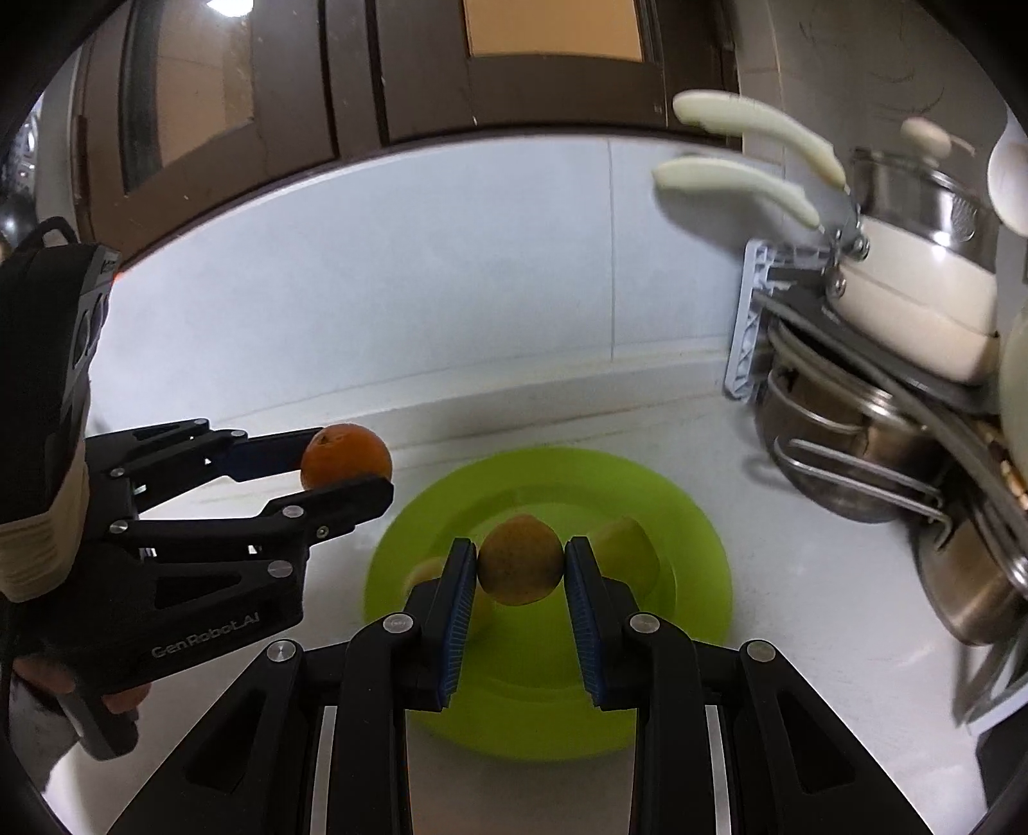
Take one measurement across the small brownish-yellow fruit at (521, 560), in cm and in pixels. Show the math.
True size ≈ 2.7 cm
Endpoints: (521, 514), (521, 604)
Size in pixels = 604 - 514 = 90 px
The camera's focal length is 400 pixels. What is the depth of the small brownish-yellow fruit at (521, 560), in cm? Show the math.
Depth = focal length * true size / size in pixels = 400 * 2.7 / 90 = 12.0 cm
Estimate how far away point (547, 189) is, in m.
0.249
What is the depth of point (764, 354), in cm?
31.6
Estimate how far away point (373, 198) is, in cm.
23.1
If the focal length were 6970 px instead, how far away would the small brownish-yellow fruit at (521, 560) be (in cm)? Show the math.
Depth = focal length * true size / size in pixels = 6970 * 2.7 / 90 = 209.1 cm
